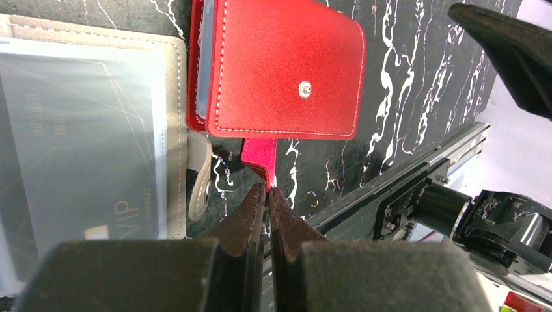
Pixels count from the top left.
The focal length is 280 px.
<question>I'd like the distance from the camera to the card holder seen at column 287, row 65. (Unit: inches) No need to be exact.</question>
<answer>The camera is 5 in from the card holder seen at column 287, row 65.</answer>
<question>For this image, determine the depth of the greyish card seen at column 84, row 149. (Unit: inches) No need to be exact.</question>
<answer>Somewhere near 4 in.</answer>
<question>Measured from the camera, is point column 58, row 145 farther than point column 511, row 124? True or false?</question>
<answer>False</answer>
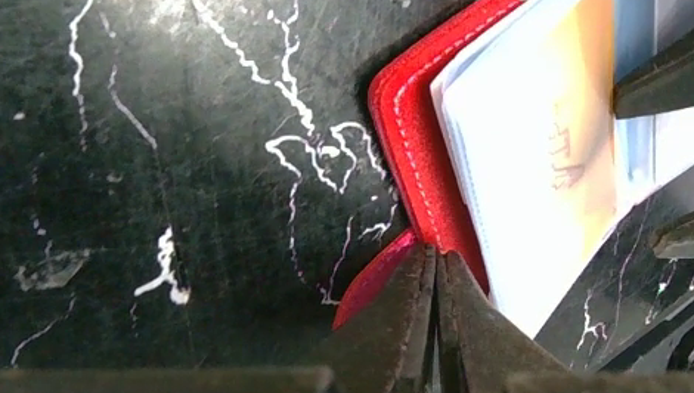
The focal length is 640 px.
<question>I'd like the distance from the camera to the orange card seen at column 575, row 120. (Unit: inches) No need to be exact.</question>
<answer>The camera is 6 in from the orange card seen at column 575, row 120.</answer>
<question>For this image, determine the depth of point column 180, row 222. (Unit: inches) No need to be exact.</question>
<answer>Somewhere near 4 in.</answer>
<question>Measured from the camera, is point column 589, row 107 farther than point column 90, row 86? True or false?</question>
<answer>True</answer>
